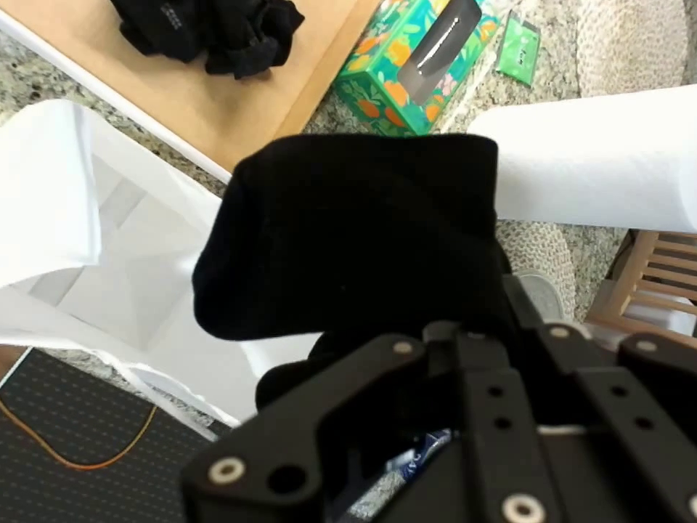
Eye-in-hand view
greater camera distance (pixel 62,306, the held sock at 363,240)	Pixel 62,306.
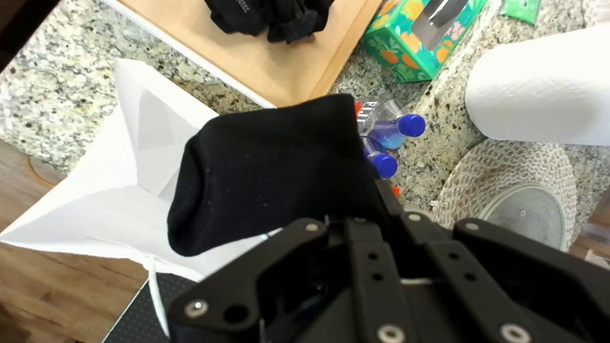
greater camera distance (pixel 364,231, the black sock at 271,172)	The black sock at 271,172.
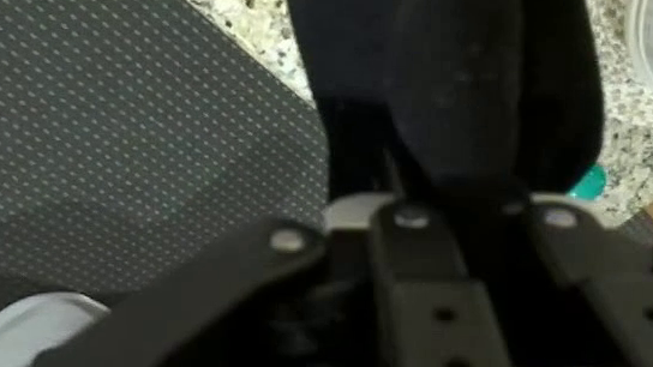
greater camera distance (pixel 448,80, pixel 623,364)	Pixel 448,80.
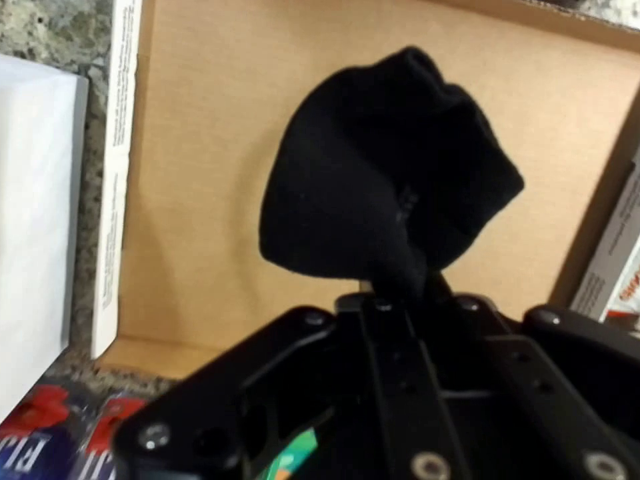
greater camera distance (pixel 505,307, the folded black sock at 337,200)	Pixel 505,307.
